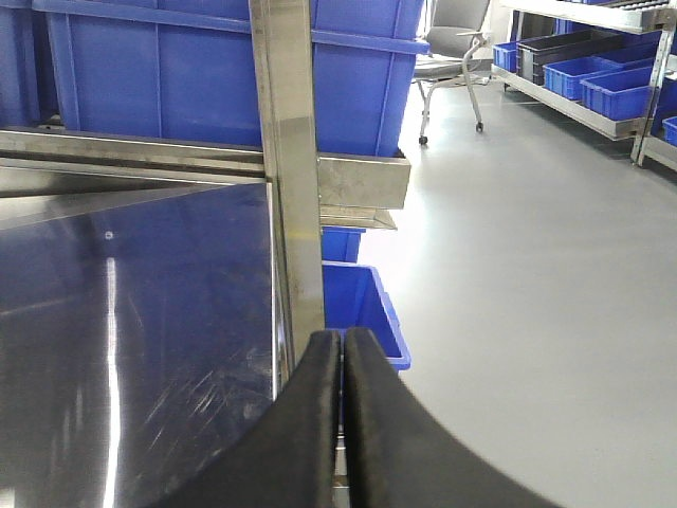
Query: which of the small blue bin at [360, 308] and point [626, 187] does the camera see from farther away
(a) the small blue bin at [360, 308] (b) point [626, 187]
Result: (b)
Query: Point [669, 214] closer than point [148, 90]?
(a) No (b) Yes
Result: (a)
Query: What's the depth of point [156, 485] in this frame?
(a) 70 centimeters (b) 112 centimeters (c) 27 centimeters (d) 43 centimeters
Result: (c)
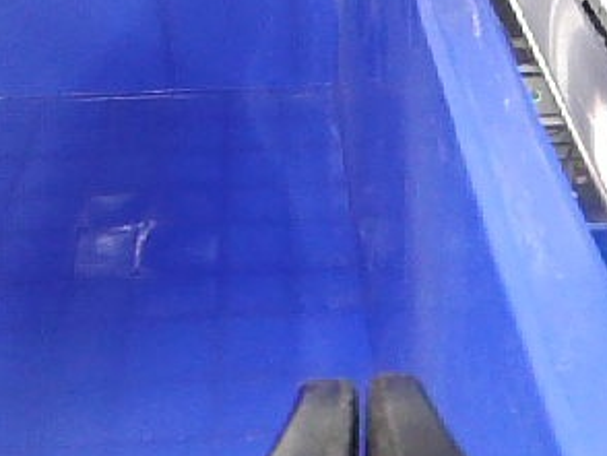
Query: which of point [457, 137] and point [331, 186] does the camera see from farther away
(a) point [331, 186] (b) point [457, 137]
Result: (a)
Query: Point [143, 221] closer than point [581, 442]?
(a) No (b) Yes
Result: (a)
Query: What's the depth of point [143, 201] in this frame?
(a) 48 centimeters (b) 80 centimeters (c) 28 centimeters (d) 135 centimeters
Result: (a)
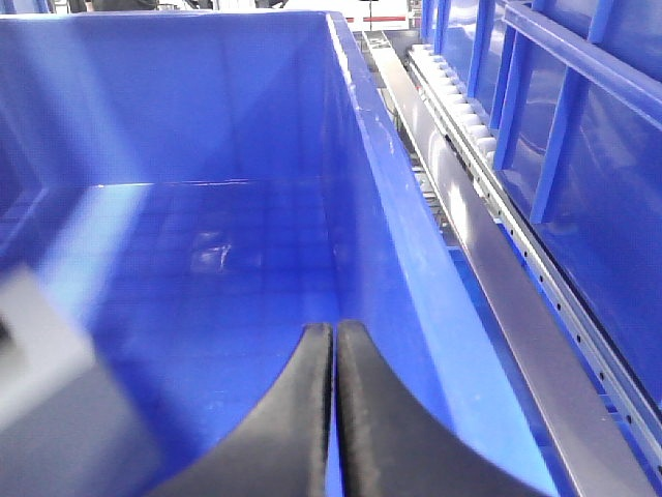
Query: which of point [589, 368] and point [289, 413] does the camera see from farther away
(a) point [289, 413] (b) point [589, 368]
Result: (b)
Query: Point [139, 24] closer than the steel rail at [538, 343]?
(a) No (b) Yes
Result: (a)
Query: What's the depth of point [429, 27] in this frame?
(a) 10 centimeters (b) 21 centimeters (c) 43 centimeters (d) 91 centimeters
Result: (d)
